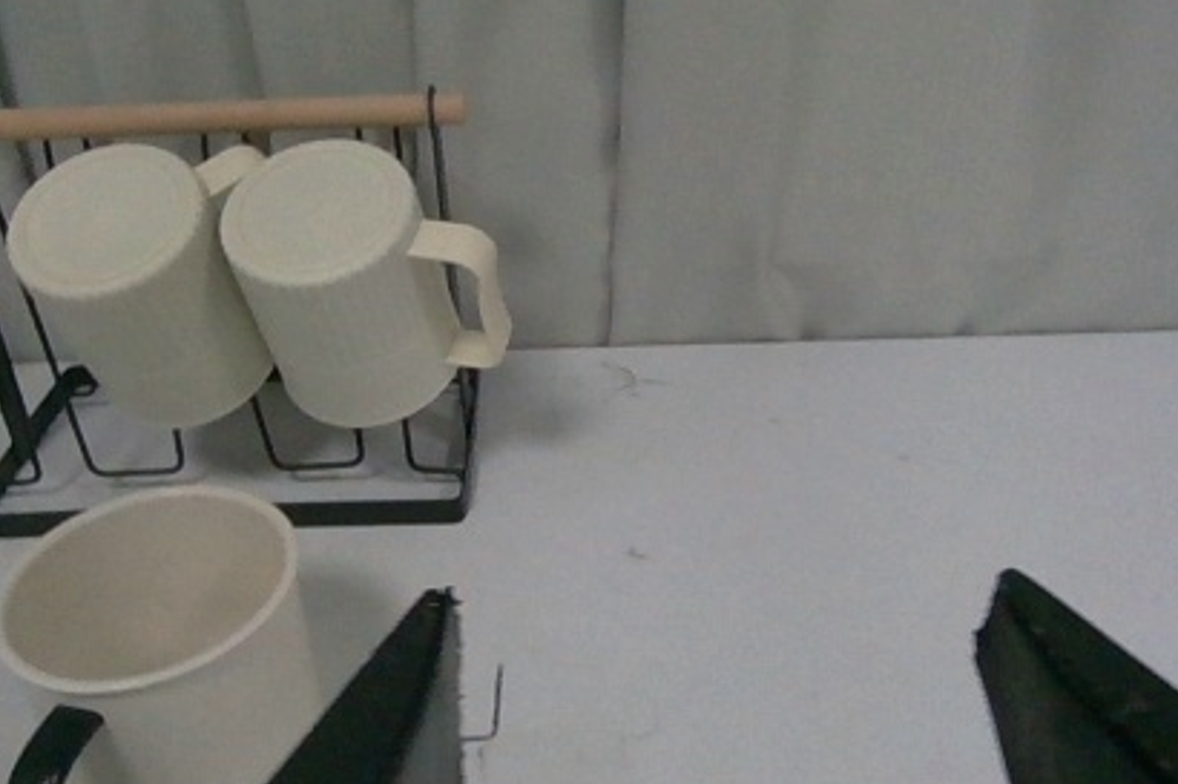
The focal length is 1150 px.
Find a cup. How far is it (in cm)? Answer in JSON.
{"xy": [334, 254], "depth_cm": 42.0}
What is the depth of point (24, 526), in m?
0.516
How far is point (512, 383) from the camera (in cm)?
62.5
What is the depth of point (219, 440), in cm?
56.1
